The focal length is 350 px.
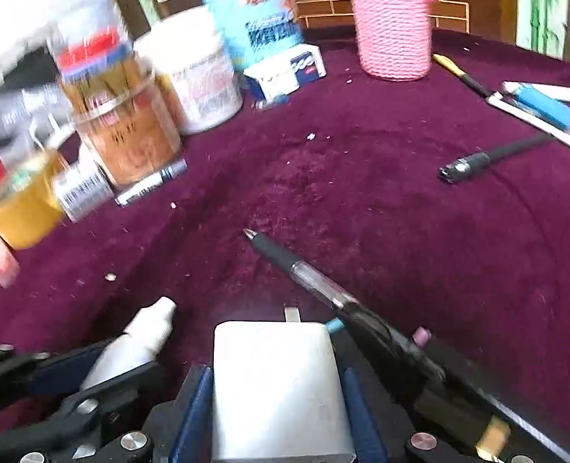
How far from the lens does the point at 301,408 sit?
0.094m

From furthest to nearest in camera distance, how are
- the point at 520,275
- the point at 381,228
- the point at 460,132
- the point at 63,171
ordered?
the point at 63,171 > the point at 460,132 > the point at 381,228 > the point at 520,275

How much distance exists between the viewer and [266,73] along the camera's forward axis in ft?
1.060

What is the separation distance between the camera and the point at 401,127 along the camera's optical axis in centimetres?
27.4

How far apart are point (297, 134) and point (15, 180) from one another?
0.989 feet

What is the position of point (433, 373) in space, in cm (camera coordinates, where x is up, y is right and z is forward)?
(-5.5, 6.1, 12.5)

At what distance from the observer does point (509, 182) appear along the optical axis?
0.695 ft

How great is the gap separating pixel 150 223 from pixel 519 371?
255 millimetres

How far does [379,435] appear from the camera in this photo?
0.238ft

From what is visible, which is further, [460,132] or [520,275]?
[460,132]

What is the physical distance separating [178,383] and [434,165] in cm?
21.7

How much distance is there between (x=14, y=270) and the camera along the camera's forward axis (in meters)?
0.260

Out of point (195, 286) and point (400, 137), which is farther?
point (400, 137)

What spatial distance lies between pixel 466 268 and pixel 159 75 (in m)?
0.285

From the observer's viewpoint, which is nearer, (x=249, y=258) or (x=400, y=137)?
(x=249, y=258)

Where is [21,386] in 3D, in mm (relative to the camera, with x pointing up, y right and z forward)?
(-65, -121, 115)

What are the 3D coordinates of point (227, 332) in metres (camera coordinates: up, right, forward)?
(-0.035, -0.020, 0.118)

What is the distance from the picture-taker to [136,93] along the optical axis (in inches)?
9.70

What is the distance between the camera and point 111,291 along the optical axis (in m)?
0.212

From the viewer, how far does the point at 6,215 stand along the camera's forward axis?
25.9 centimetres

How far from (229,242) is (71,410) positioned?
0.459ft

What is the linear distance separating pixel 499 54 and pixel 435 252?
0.363 meters

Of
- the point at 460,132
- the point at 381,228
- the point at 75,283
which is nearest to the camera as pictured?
the point at 381,228
